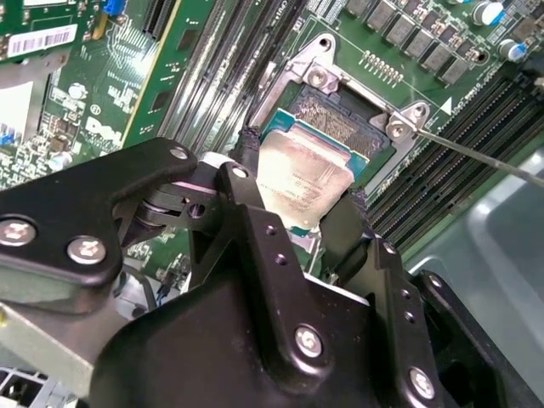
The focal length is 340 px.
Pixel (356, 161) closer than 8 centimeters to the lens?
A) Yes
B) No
B) No

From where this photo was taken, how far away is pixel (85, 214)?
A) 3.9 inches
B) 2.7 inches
B) 2.7 inches

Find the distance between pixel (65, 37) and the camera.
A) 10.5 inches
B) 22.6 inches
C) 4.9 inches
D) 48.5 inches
C) 4.9 inches

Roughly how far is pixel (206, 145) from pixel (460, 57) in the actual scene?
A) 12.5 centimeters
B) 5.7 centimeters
A) 12.5 centimeters

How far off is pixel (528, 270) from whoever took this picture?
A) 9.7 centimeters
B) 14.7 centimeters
B) 14.7 centimeters

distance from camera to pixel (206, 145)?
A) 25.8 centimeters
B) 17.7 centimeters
B) 17.7 centimeters

